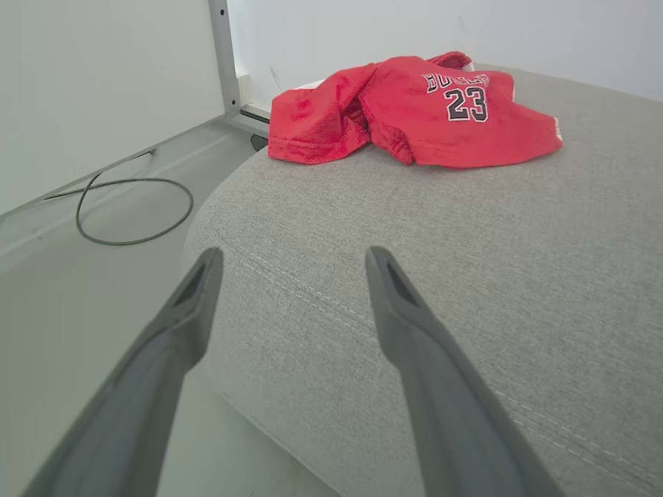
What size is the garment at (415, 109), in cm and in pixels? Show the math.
Physical size ~ 21.9 cm
Edges: (272, 109), (532, 109)
Size in the image = 532 - 272 = 260 px
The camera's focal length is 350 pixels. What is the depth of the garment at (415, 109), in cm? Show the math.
Depth = focal length * physical size / size in the image = 350 * 21.9 / 260 = 29.5 cm
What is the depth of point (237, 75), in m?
0.930
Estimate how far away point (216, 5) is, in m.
0.781
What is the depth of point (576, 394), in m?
0.173
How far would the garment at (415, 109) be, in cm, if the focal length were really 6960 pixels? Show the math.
Depth = focal length * physical size / size in the image = 6960 * 21.9 / 260 = 586.2 cm
